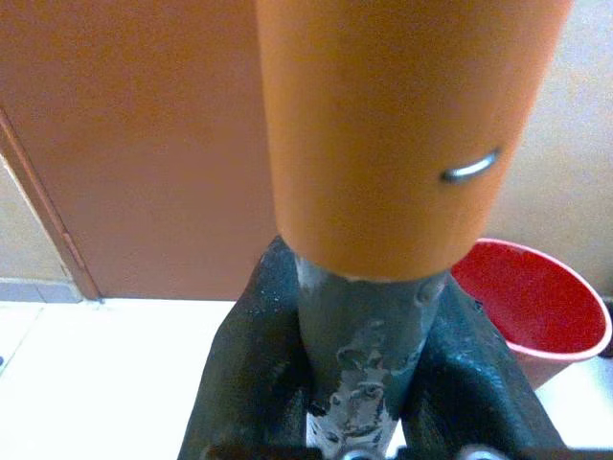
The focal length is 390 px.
Weighing the spot at (330, 370) against the spot at (60, 393) for camera distance, the nearer is the spot at (330, 370).
The distance between the lens and the spot at (587, 348) is 67.7 centimeters.
Along the camera's viewing axis, the spot at (70, 195) is 82.4 centimeters out.
The spot at (587, 348) and the spot at (330, 370) are 80.3 centimeters apart.
In camera coordinates, the spot at (48, 312) has a depth of 98.7 centimeters.
The distance between the lens and the spot at (13, 136) is 73.8 centimeters.
